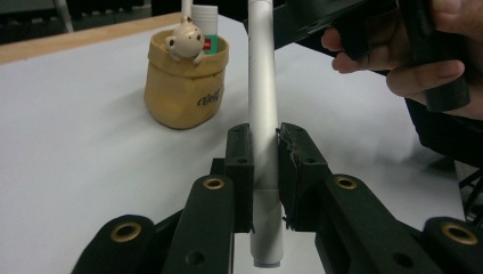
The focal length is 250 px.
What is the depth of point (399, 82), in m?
0.18
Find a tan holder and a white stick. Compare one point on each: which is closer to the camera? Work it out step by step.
Tan holder: at (185, 87), depth ≈ 22.3 cm
White stick: at (267, 240), depth ≈ 8.5 cm
Comparison: 8.5 < 22.3
Answer: white stick
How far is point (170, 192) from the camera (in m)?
0.20
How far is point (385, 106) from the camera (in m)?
0.37
